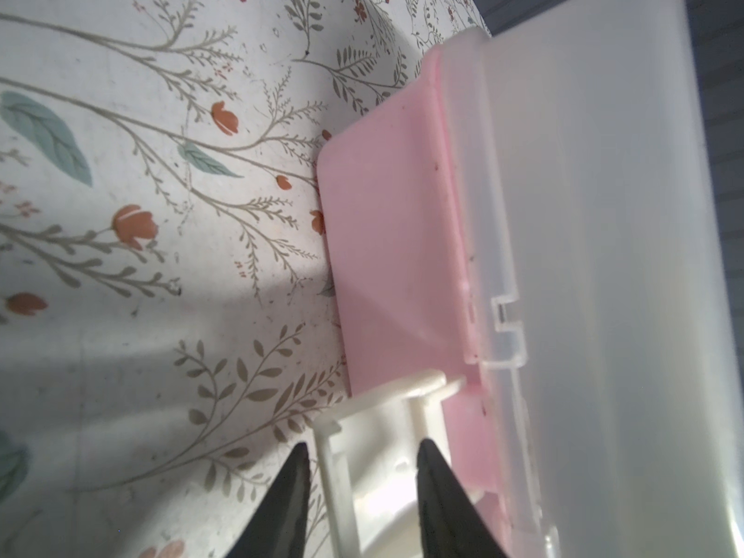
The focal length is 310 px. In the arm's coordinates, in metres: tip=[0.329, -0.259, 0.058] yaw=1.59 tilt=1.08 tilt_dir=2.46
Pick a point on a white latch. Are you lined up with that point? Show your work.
White latch: pixel (380, 435)
Going straight down, the gripper lands at: (360, 460)
Offset right in the picture: about 0.003 m
Offset up in the picture: about 0.006 m
Picture right, in the arm's axes = (cos(yaw), sin(yaw)) = (cos(1.59), sin(1.59)) = (-0.019, 1.000)
Picture up, in the arm's axes = (-sin(yaw), cos(yaw)) = (-1.000, -0.019)
Move = offset right * picture right + offset up * picture up = 0.003 * (-0.019, 1.000) + 0.006 * (-1.000, -0.019) = (-0.006, 0.003) m
Goal = tip + move = (0.329, -0.259) + (-0.006, 0.003) = (0.323, -0.256) m
Length of the move = sqrt((-0.006)^2 + 0.003^2) = 0.007 m
Lined up (within 0.02 m)? 0.007 < 0.02, so yes
